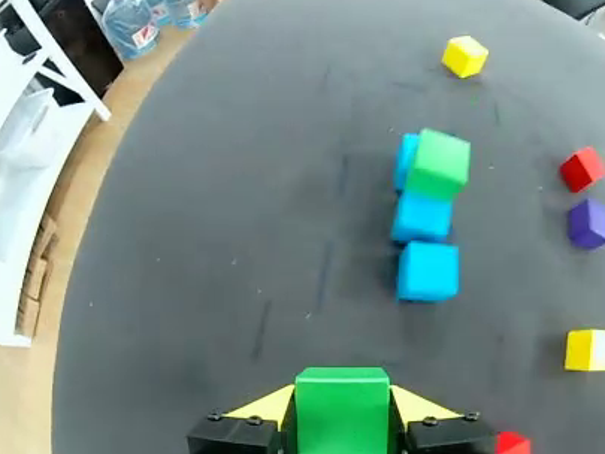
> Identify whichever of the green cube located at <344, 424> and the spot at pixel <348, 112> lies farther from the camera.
spot at pixel <348, 112>
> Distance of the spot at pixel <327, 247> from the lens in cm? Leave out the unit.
21.0
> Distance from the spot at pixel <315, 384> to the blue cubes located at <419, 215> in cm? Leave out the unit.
12.7
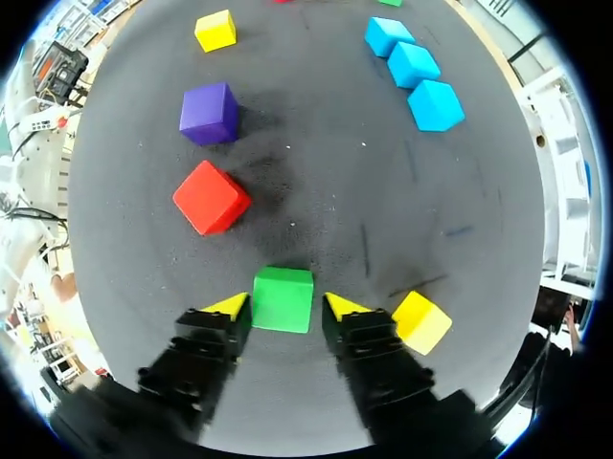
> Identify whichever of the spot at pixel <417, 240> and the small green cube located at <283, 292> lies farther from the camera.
spot at pixel <417, 240>
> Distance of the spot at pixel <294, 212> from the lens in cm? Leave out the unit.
12.6
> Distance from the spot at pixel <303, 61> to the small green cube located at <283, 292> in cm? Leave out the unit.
16.5
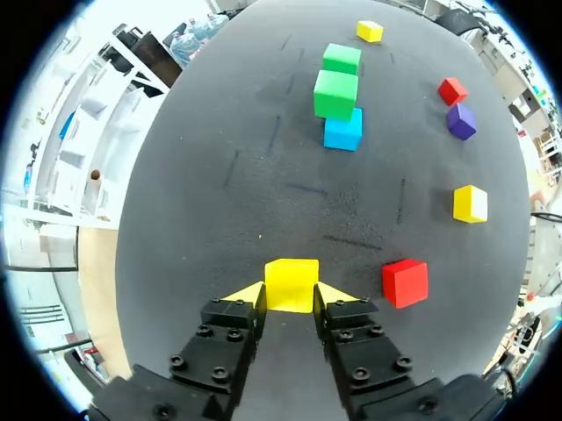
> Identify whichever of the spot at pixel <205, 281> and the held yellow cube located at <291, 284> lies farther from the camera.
spot at pixel <205, 281>
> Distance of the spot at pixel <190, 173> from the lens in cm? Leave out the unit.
17.8
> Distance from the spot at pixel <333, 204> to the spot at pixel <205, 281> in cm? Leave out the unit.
14.1
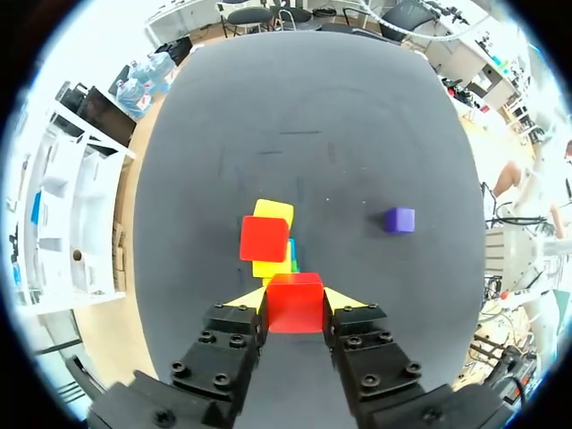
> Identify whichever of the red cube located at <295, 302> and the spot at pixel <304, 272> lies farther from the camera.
spot at pixel <304, 272>
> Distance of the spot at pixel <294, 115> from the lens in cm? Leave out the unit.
26.6
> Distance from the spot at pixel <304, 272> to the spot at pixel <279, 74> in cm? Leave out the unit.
34.9
